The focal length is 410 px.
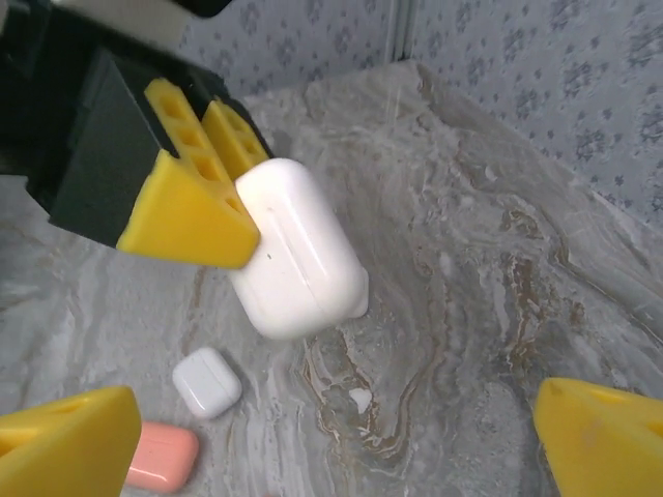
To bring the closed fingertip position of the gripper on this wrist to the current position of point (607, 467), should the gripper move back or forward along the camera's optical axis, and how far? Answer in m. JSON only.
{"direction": "back", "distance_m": 0.022}

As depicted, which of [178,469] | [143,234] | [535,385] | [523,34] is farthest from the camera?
[523,34]

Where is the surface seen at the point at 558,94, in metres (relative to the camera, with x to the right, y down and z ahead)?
(0.310, -0.211, 0.552)

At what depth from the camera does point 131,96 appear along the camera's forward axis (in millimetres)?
119

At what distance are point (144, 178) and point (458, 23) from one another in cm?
70.6

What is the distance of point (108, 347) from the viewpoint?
37.6 centimetres

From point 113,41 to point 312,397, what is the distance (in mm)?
298

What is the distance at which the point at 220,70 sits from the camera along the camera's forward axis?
0.687 metres

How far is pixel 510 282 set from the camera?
43.0 cm

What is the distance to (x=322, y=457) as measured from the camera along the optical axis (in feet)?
1.041

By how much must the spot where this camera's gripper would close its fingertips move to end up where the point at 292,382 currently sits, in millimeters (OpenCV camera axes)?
(-37, 83, 262)

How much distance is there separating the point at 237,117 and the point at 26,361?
0.350 metres

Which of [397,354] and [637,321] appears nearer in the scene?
[397,354]

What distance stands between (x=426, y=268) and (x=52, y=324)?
1.254 feet

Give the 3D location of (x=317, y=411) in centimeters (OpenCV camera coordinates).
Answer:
(-1.4, 13.8, 34.0)

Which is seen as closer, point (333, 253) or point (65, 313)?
point (333, 253)

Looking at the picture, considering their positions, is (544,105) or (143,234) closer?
(143,234)

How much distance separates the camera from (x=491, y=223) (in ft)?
1.597

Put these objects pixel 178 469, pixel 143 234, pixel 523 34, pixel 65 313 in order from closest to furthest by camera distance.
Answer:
pixel 143 234 → pixel 178 469 → pixel 65 313 → pixel 523 34

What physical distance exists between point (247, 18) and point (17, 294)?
517 millimetres

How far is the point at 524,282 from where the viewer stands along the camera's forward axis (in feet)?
1.411

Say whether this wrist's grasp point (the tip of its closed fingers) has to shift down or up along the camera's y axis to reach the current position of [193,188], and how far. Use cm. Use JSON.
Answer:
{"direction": "up", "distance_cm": 5.3}

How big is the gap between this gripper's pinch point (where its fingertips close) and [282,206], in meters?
0.065

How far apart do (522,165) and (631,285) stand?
0.697 ft

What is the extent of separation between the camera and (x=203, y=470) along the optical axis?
31.0cm

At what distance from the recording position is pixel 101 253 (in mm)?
451

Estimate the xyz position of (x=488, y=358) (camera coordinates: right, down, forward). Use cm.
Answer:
(14.3, 10.3, 37.3)
